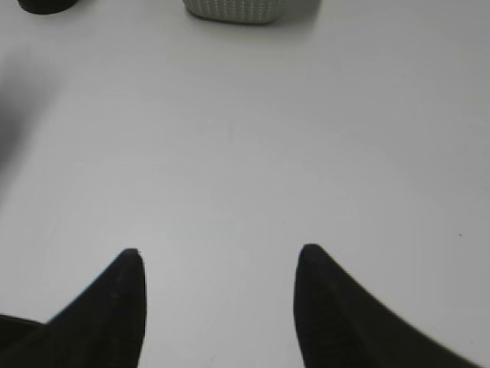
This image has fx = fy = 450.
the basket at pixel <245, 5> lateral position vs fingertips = 3 cm to the right.
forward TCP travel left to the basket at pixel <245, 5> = 43 cm.
